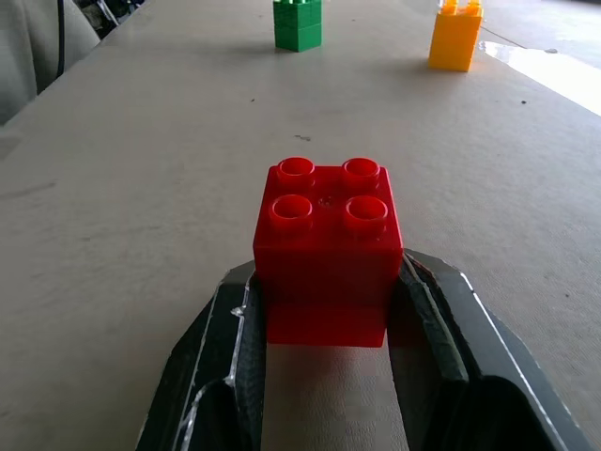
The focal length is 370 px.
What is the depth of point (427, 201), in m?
0.150
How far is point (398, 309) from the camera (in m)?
0.077
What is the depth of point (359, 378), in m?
0.095
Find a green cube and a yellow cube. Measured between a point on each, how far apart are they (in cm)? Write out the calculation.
Green cube: at (299, 23), depth: about 29.6 cm
Yellow cube: at (454, 35), depth: about 25.1 cm
Gap across the image: about 11.1 cm
Depth gap = 29.6 - 25.1 = 4.5 cm
Distance = sqrt(gap across the image^2 + depth gap^2) = sqrt(11.1^2 + 4.5^2) = 12.0 cm
